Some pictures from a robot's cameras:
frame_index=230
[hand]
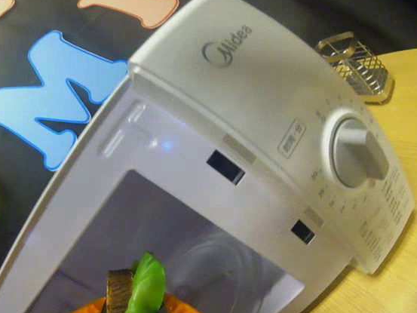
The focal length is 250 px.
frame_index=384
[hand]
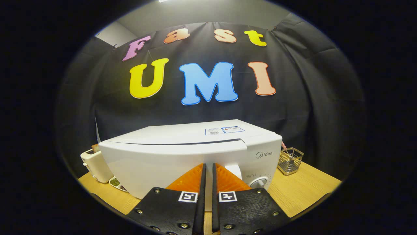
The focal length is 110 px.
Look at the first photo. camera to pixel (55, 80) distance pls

49 cm

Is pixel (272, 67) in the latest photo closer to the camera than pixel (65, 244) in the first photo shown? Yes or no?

No

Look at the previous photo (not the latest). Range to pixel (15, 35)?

47 cm

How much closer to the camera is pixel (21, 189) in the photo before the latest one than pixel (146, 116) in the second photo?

12 cm

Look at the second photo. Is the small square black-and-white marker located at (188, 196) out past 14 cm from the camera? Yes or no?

No

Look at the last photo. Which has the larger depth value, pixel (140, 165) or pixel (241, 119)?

Pixel (241, 119)

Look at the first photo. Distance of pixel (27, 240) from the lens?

9 cm

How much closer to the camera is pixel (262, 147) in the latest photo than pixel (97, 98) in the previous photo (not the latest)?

37 cm

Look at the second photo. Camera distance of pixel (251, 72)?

60 cm

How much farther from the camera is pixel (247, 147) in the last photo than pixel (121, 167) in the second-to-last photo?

4 cm

